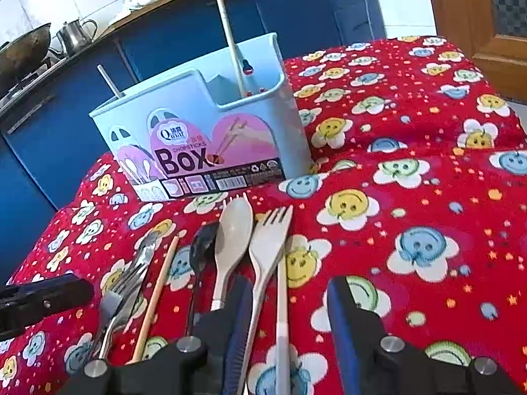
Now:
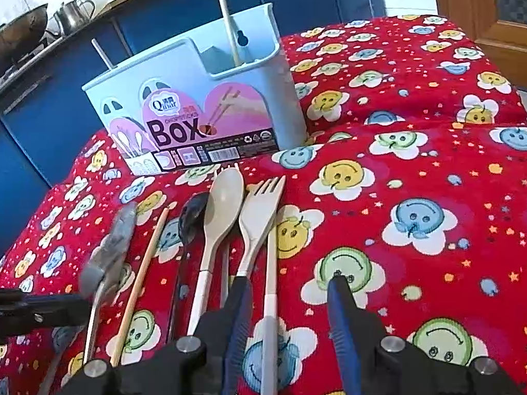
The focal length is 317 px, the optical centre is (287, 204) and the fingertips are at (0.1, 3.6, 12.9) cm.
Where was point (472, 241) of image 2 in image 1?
[473, 267]
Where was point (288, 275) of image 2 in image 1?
[298, 304]
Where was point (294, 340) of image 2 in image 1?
[305, 365]
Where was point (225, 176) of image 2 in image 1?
[234, 207]
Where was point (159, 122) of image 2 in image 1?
[167, 151]
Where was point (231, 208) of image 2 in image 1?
[241, 238]
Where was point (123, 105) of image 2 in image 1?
[131, 133]
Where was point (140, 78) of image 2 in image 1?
[148, 108]
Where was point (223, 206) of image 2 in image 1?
[233, 236]
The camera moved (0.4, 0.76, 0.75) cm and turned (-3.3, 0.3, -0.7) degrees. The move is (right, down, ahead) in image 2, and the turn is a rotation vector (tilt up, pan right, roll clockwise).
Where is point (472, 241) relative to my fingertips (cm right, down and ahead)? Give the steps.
In image 1: (473, 267)
Lens distortion: too large to triangulate
Depth ~ 13.8 cm
Right of the camera ~ 9.2 cm
Down from the camera ~ 1.8 cm
Offset = (right, down, depth) - fingertips = (9.2, 1.8, 13.8) - (0.1, 3.6, 12.9) = (9.1, -1.8, 0.9) cm
Would the fingertips close on that exact spot? no
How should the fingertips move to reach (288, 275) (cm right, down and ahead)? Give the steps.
In image 1: (298, 304)
Lens distortion: small
With the camera's turn undone = (298, 304) rotated by (3.3, -0.3, 0.7) degrees = (295, 284)
Shift in y = 284 - 275 = 9 px, too small to triangulate
Depth ~ 16.1 cm
Right of the camera = (x - centre x) * depth / focal length = (288 - 287) * 16.1 / 317 = 0.1 cm
Down from the camera = (y - centre y) * depth / focal length = (275 - 204) * 16.1 / 317 = 3.6 cm
Offset = (right, down, depth) - fingertips = (0.1, 3.6, 16.1) - (0.1, 3.6, 12.9) = (0.0, 0.0, 3.2) cm
Would the fingertips close on that exact spot? no
